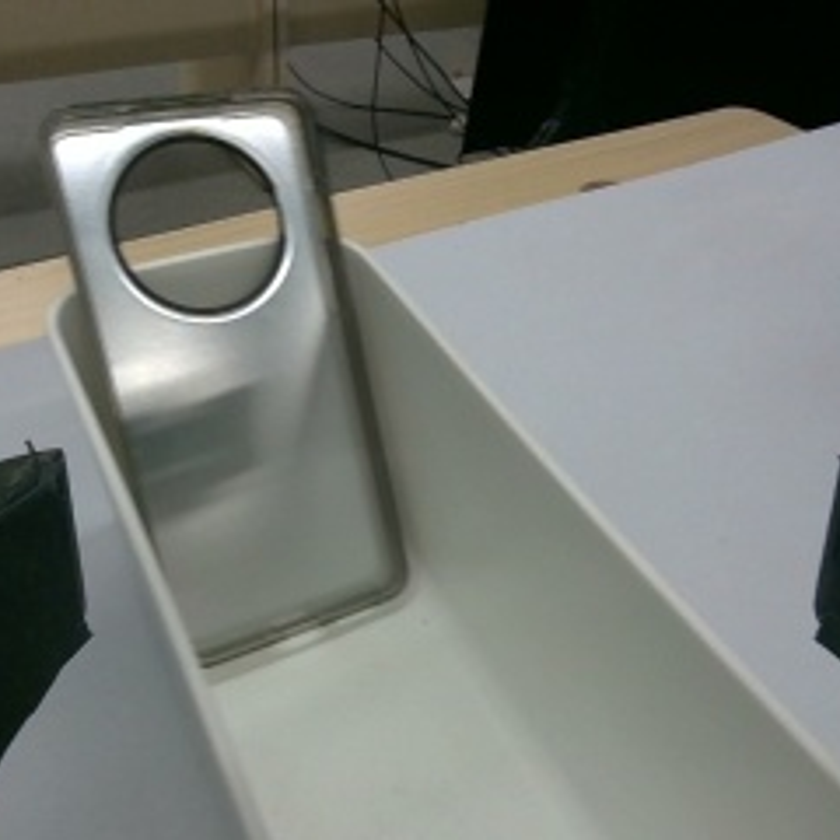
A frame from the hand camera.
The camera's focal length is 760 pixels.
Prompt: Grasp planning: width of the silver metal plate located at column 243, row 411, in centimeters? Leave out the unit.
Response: 7.2

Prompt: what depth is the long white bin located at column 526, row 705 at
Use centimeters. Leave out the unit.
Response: 22.2

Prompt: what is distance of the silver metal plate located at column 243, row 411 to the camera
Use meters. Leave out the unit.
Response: 0.234

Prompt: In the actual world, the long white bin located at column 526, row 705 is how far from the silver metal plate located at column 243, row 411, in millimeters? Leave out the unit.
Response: 122

